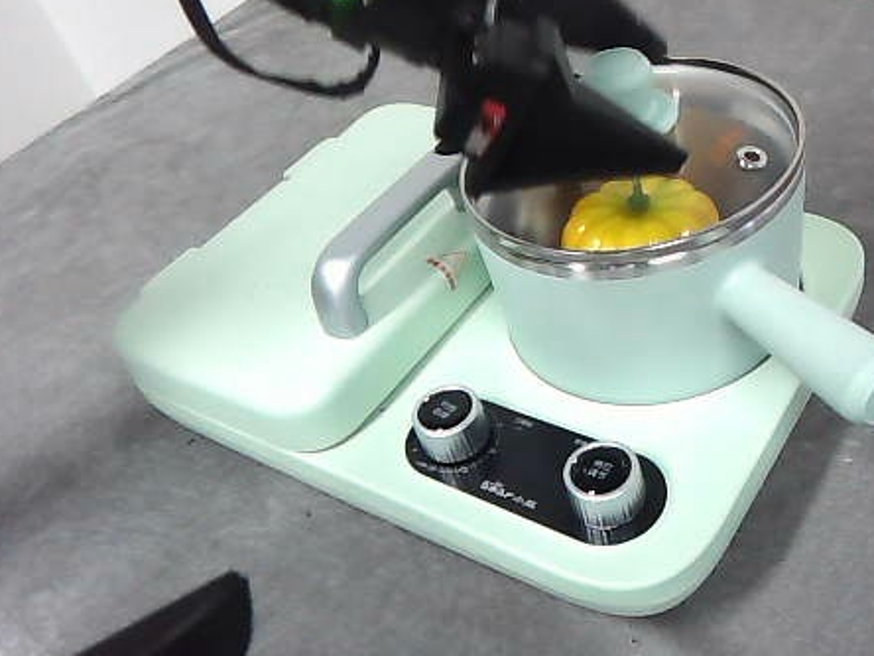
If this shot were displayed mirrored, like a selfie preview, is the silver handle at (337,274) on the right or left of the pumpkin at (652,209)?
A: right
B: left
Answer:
A
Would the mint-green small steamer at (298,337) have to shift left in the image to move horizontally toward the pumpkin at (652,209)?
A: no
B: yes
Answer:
A
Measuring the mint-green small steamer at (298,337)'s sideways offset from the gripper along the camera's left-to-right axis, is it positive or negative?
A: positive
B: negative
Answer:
B
